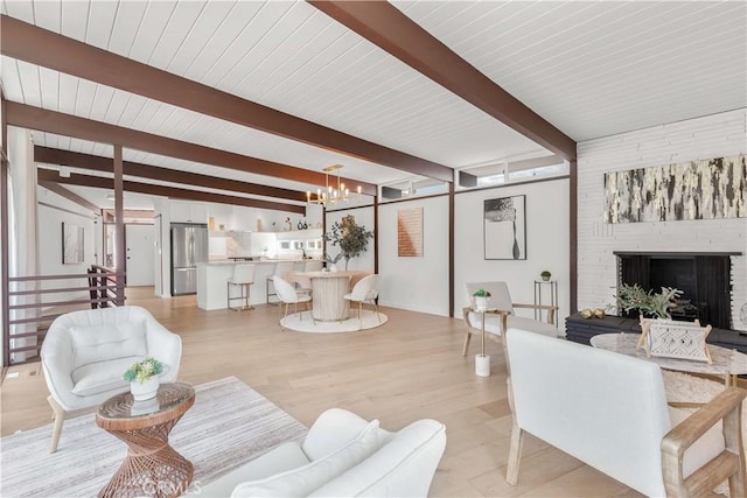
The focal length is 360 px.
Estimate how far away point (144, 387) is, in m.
1.900
